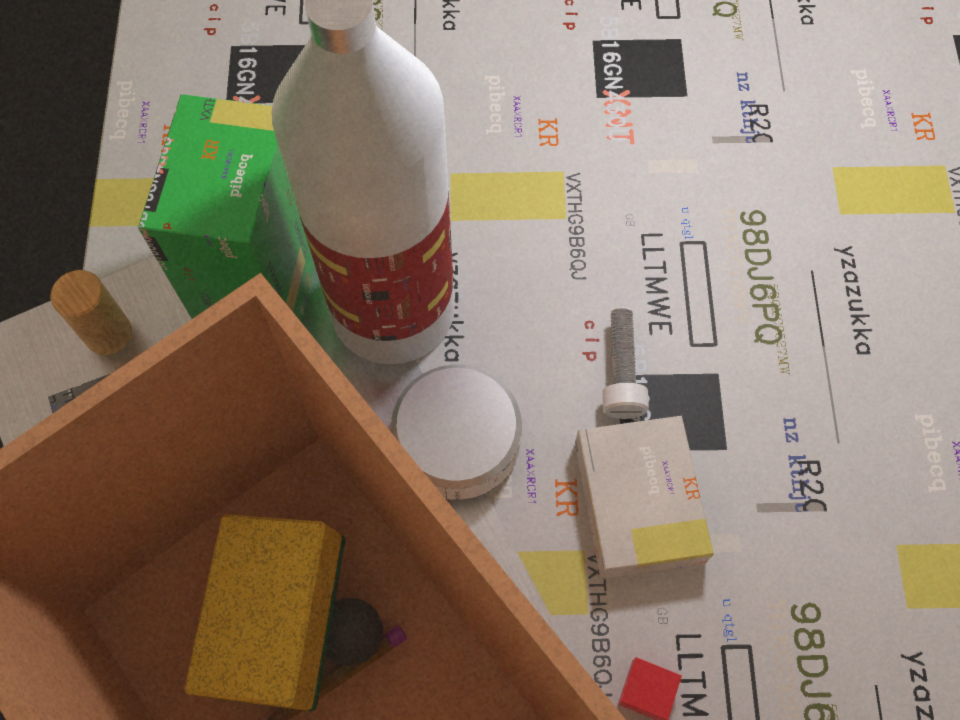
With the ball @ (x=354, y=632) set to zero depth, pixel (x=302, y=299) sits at twelve centimetres.
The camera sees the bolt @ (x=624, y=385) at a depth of seventy-one centimetres.
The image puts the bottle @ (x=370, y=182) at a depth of fifty-three centimetres.
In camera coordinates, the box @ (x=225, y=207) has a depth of sixty-one centimetres.
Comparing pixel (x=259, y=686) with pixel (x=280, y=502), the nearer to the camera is pixel (x=259, y=686).
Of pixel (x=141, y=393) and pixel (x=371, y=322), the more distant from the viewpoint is pixel (x=371, y=322).
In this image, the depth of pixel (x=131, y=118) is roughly eighty-three centimetres.
